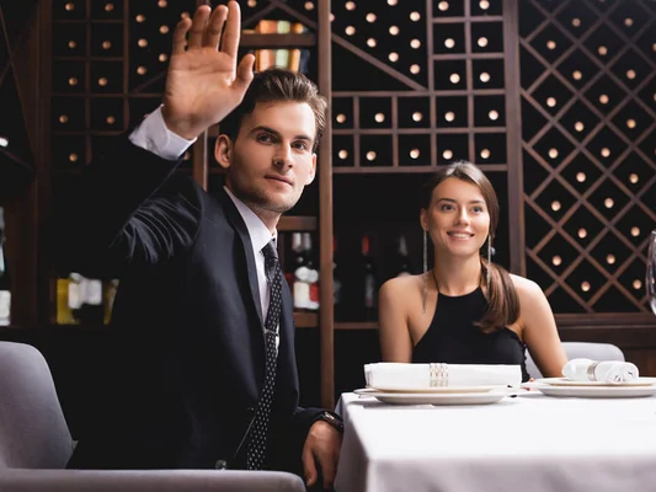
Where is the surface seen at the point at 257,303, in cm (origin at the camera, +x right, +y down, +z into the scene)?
(-12, 10, 131)

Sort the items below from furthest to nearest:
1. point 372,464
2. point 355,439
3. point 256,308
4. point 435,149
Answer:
point 435,149, point 256,308, point 355,439, point 372,464

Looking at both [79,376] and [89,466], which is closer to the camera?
[89,466]

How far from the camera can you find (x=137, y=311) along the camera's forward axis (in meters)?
1.26

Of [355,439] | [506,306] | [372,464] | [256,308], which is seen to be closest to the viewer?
[372,464]

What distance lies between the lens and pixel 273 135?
1.61m

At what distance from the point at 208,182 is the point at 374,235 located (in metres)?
0.76

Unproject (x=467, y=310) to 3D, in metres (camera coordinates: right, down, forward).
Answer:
(0.41, 0.19, 2.31)

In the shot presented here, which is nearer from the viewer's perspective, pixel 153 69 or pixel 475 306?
pixel 475 306

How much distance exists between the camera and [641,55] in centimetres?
318

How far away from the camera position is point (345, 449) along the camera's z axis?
96 centimetres

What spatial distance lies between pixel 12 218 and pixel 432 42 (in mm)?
1726

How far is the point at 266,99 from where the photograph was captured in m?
1.62

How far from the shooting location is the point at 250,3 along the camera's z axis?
307 cm

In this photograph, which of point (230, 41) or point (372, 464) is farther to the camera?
point (230, 41)

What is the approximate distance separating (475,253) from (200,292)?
1318 mm

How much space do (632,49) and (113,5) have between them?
2.08 metres

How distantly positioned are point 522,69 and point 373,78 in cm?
62

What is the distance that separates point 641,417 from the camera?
35.9 inches

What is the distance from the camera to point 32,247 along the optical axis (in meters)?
2.88

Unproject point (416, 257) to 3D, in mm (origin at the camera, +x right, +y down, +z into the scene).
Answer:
(367, 48, 3270)

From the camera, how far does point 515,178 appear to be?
2969 millimetres

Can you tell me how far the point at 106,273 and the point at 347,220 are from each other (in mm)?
2303
